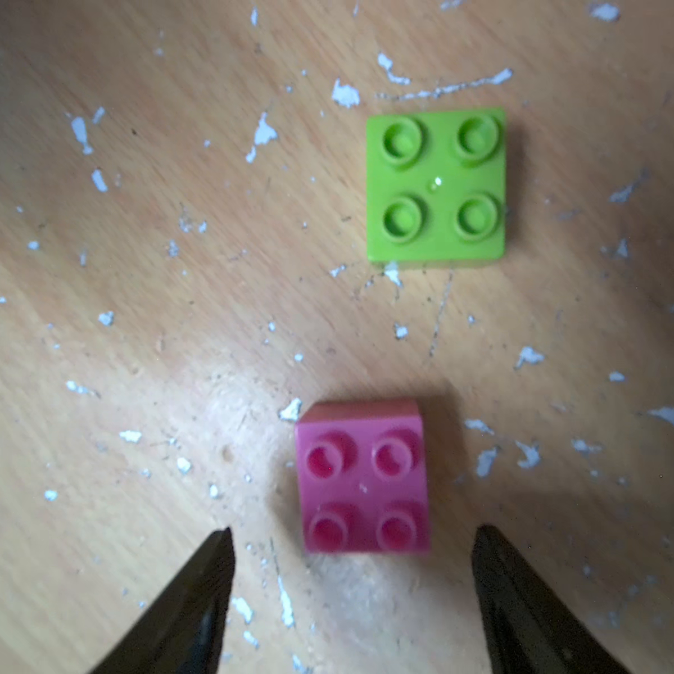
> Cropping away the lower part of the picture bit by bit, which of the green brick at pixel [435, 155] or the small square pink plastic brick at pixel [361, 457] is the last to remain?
the green brick
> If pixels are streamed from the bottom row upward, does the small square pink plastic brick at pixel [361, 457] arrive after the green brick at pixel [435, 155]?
no
